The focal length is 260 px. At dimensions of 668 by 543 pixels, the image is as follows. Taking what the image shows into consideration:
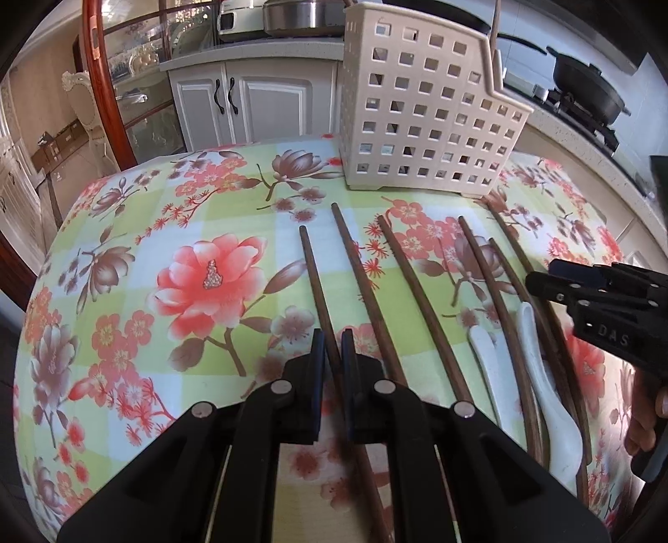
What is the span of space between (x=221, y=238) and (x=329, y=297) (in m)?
0.087

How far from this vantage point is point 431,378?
0.121 meters

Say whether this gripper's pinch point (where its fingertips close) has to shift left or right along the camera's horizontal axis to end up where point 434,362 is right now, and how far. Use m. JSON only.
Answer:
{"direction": "right", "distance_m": 0.055}

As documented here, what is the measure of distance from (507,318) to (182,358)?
0.653 feet

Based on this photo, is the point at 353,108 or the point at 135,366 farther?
the point at 353,108

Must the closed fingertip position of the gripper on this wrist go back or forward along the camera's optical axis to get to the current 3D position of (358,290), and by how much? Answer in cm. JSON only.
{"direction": "forward", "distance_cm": 1.9}

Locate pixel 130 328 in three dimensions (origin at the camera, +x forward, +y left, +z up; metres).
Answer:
(0.124, 0.129, -0.034)

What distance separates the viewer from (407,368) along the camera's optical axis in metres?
0.125

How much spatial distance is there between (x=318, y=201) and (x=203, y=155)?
0.155m

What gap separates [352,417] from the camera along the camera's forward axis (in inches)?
2.78

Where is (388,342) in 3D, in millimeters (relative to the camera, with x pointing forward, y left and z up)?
(132, -29, -36)

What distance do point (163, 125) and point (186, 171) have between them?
7.429 ft

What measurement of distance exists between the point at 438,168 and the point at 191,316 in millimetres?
207

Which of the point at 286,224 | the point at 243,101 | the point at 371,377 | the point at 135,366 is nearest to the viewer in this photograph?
the point at 371,377

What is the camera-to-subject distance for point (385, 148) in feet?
0.561

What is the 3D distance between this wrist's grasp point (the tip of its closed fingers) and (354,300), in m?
0.028

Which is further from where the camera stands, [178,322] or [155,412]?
[178,322]

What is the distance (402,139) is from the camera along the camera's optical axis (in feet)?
0.532

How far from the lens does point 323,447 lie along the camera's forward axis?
3.94 inches

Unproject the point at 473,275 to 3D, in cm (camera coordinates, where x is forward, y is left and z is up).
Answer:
(16.1, -9.8, -0.1)

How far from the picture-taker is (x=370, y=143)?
16.5 cm

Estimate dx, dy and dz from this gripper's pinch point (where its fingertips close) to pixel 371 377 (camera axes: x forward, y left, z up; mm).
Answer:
(-43, -14, -2)

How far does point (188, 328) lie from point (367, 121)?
0.560 feet

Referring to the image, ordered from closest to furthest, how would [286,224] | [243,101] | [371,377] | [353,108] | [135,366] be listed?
[371,377] < [135,366] < [353,108] < [286,224] < [243,101]

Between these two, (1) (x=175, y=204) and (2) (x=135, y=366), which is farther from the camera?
(1) (x=175, y=204)

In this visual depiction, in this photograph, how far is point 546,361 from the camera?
0.412ft

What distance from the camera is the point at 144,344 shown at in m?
0.120
